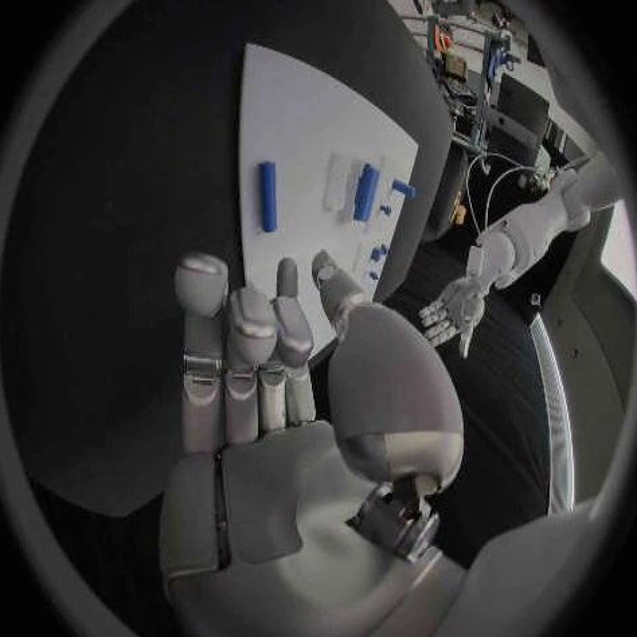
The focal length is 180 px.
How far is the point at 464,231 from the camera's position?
84.41 inches

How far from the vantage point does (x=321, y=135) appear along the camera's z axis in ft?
0.493

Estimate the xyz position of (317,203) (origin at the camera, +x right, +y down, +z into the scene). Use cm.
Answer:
(0.0, -10.9, 19.7)

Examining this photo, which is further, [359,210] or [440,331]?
[440,331]

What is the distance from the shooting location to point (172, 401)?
6.77 inches

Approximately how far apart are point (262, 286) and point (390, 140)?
0.883 feet

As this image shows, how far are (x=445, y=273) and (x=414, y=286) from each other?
2.597 ft

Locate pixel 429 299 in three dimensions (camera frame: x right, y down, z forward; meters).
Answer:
(1.010, -0.142, 1.462)

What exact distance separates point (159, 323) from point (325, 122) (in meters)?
0.228

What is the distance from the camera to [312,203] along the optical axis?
191 millimetres

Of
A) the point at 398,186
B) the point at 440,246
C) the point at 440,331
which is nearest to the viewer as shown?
the point at 398,186

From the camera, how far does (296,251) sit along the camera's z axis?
0.696ft

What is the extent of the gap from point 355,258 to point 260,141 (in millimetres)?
241

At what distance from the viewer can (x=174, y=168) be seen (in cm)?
8.4

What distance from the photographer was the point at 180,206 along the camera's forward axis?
0.101 metres

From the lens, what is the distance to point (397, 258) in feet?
1.795

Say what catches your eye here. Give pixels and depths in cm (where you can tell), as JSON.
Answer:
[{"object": "palm", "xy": [288, 542]}, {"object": "slim bar", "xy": [268, 196], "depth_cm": 13.3}]
